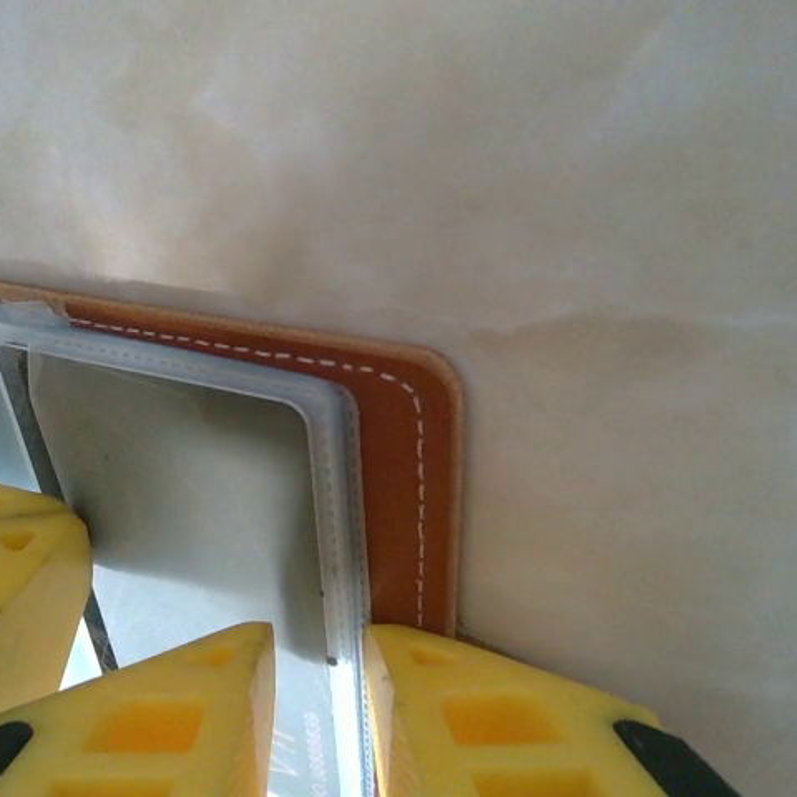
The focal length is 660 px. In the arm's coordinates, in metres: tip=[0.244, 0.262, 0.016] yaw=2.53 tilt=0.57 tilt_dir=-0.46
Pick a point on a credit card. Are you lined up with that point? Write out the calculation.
Credit card: at (188, 482)
Going straight down, the gripper lands at: (325, 652)
Error right in the picture ≈ -0.022 m
Error up in the picture ≈ 0.023 m
Picture right, in the arm's axes = (cos(yaw), sin(yaw)) = (cos(2.53), sin(2.53)) = (-0.819, 0.574)
Picture up, in the arm's axes = (-sin(yaw), cos(yaw)) = (-0.574, -0.819)
Move = error right * picture right + error up * picture up = -0.022 * (-0.819, 0.574) + 0.023 * (-0.574, -0.819) = (0.005, -0.031) m
New position = tip + move = (0.244, 0.262) + (0.005, -0.031) = (0.249, 0.231) m
Distance to move = sqrt(0.005^2 + (-0.031)^2) = 0.031 m
Lined up (within 0.02 m)? 0.031 >= 0.02, so no
